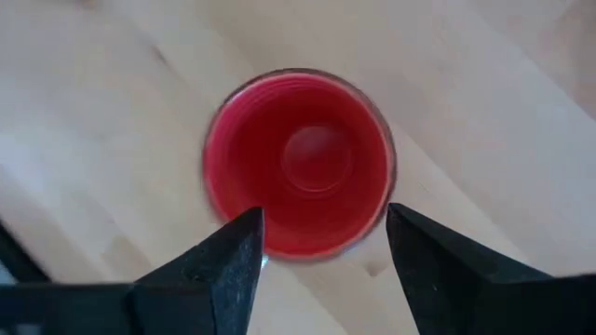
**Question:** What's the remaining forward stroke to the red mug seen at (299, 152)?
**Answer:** Roughly 4.3in.

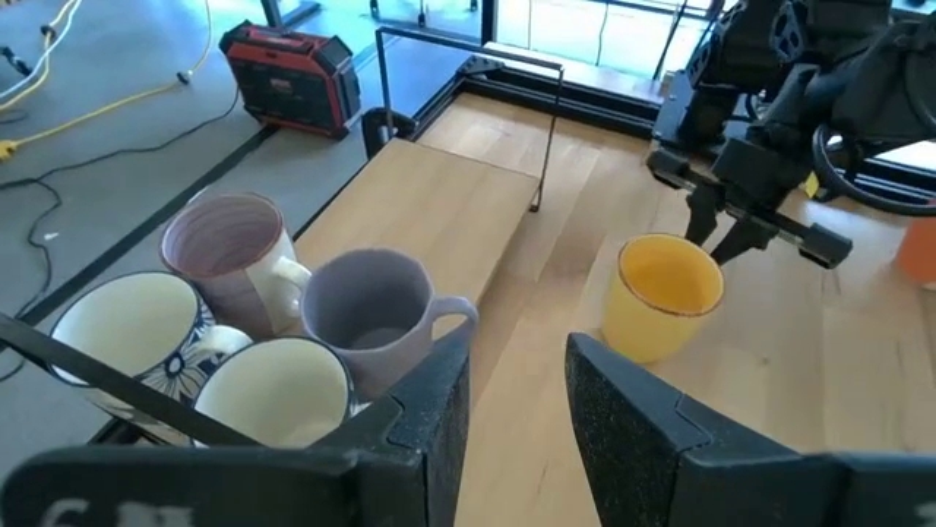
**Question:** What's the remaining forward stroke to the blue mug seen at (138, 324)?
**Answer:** Roughly 6.5in.

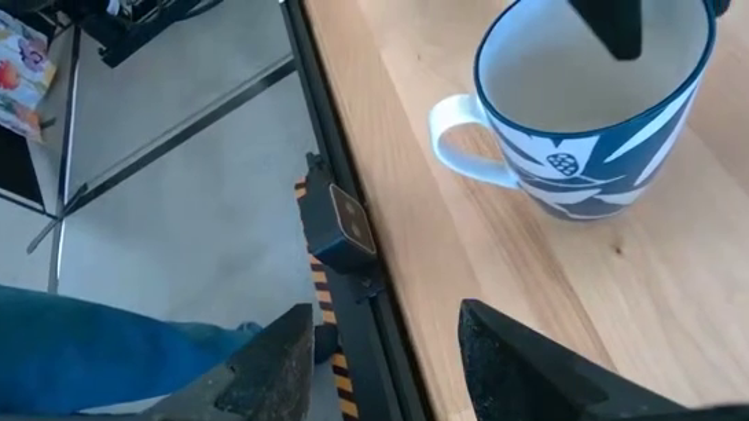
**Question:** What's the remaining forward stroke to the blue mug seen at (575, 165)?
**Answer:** Roughly 3.4in.

